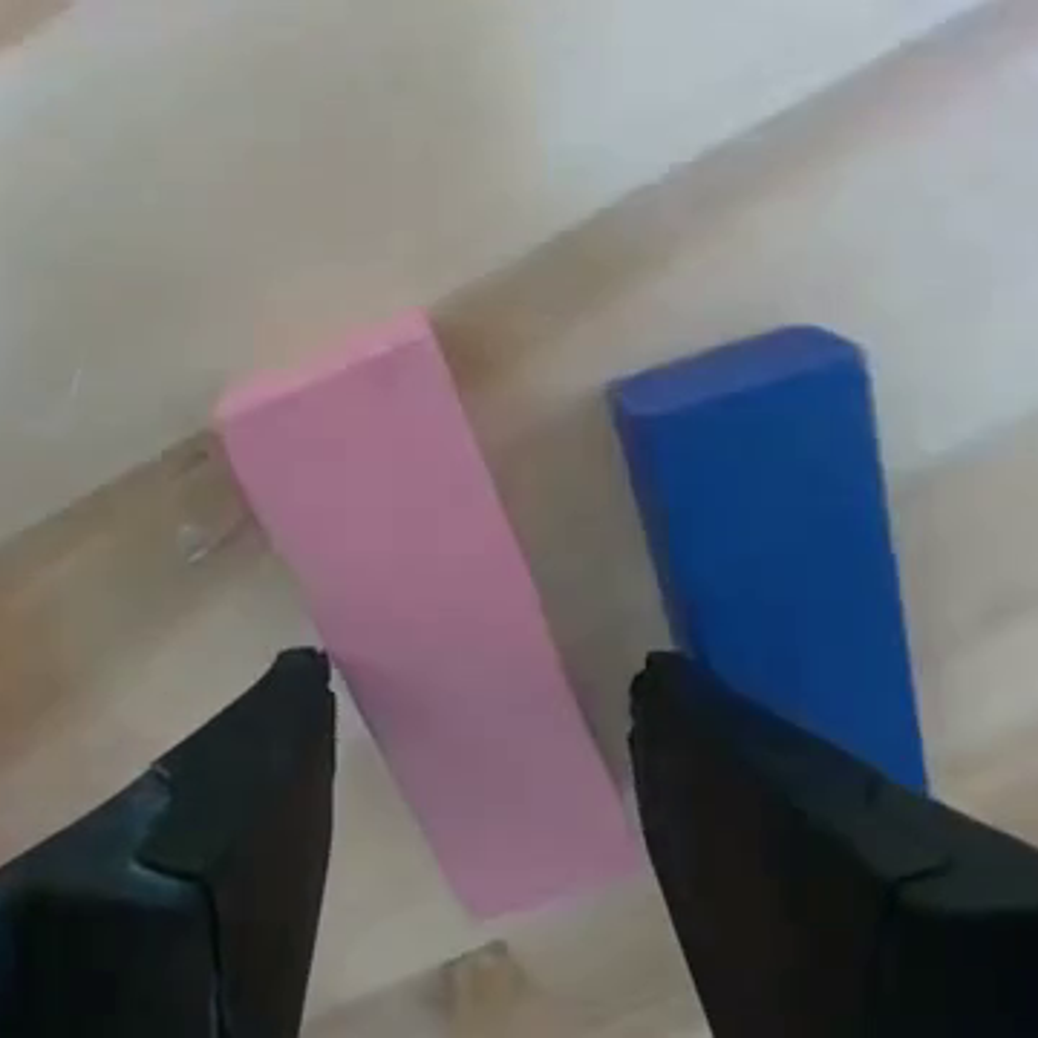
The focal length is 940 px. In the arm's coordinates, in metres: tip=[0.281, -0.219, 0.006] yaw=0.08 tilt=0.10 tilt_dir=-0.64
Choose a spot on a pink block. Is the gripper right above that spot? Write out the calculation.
Pink block: pixel (407, 589)
Going straight down, the gripper lands at: (484, 681)
Error right in the image: about -0.009 m
Error up in the image: about 0.013 m
Image right, in the arm's axes = (cos(yaw), sin(yaw)) = (cos(0.08), sin(0.08)) = (0.997, 0.080)
Image up, in the arm's axes = (-sin(yaw), cos(yaw)) = (-0.080, 0.997)
Move = error right * image right + error up * image up = -0.009 * (0.997, 0.080) + 0.013 * (-0.080, 0.997) = (-0.010, 0.012) m
Target = tip + move = (0.281, -0.219) + (-0.010, 0.012) = (0.271, -0.207) m
Length of the move = sqrt((-0.010)^2 + 0.012^2) = 0.016 m
Lined up (within 0.02 m)? 0.016 < 0.02, so yes
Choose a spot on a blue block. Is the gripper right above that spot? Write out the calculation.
Blue block: pixel (768, 549)
Going straight down, the gripper lands at: (484, 681)
Error right in the image: about 0.030 m
Error up in the image: about 0.019 m
Image right, in the arm's axes = (cos(yaw), sin(yaw)) = (cos(0.08), sin(0.08)) = (0.997, 0.080)
Image up, in the arm's axes = (-sin(yaw), cos(yaw)) = (-0.080, 0.997)
Move = error right * image right + error up * image up = 0.030 * (0.997, 0.080) + 0.019 * (-0.080, 0.997) = (0.028, 0.021) m
Target = tip + move = (0.281, -0.219) + (0.028, 0.021) = (0.309, -0.198) m
Length of the move = sqrt(0.028^2 + 0.021^2) = 0.035 m
Lined up (within 0.02 m)? 0.035 >= 0.02, so no
